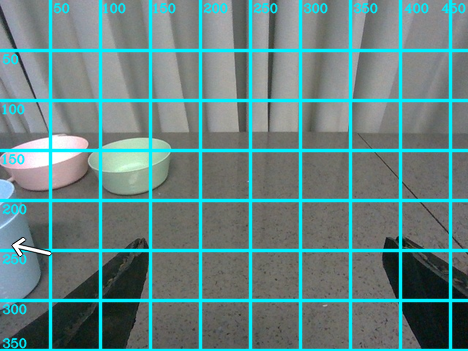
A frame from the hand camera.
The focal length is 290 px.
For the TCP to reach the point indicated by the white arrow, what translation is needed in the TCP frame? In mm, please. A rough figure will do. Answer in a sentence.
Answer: The fingertips need to go 195 millimeters left, 102 millimeters down and 108 millimeters forward.
